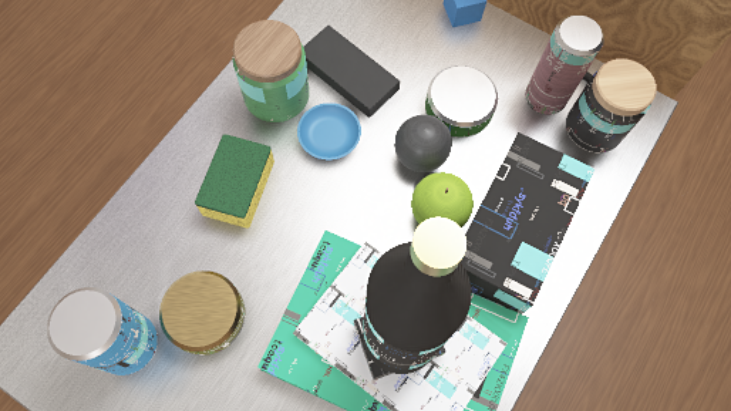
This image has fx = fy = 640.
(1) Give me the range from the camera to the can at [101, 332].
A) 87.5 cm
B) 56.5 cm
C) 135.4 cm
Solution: B)
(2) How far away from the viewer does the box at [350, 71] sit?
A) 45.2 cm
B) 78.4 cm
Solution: B)
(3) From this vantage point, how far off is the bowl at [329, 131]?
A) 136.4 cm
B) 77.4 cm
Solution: B)
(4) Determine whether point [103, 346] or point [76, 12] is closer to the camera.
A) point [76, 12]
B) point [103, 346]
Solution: B)
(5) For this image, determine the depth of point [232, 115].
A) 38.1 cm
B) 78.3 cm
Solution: B)
